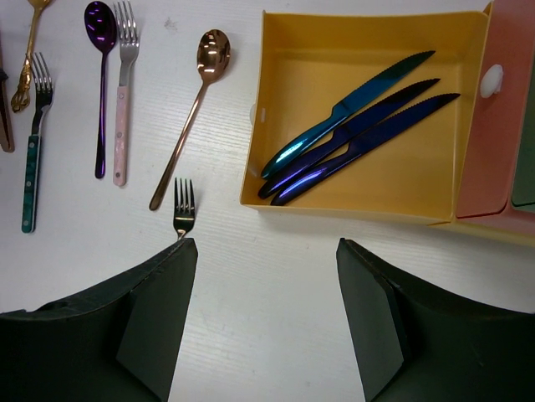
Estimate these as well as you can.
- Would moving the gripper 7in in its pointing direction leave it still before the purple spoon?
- yes
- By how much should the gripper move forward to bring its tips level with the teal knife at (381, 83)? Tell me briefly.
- 9.0in ahead.
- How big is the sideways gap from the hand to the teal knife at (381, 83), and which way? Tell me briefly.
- Roughly 4.7in to the right for the teal knife at (381, 83).
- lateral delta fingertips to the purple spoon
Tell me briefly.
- Roughly 7.6in to the left for the purple spoon.
